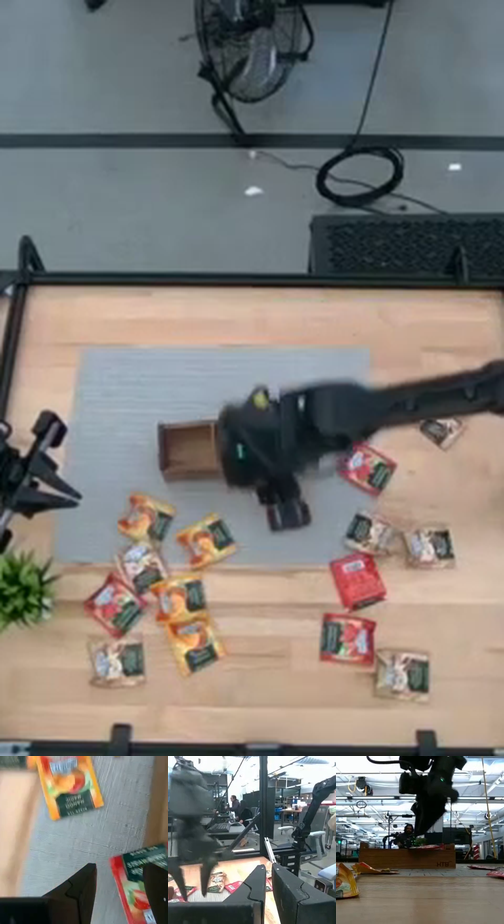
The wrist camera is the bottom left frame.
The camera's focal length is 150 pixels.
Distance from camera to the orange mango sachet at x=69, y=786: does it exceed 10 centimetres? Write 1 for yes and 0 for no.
1
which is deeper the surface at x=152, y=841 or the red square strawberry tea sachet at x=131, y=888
the surface at x=152, y=841
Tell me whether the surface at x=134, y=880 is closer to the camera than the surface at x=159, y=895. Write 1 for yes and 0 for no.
0
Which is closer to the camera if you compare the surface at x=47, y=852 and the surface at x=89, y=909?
the surface at x=89, y=909
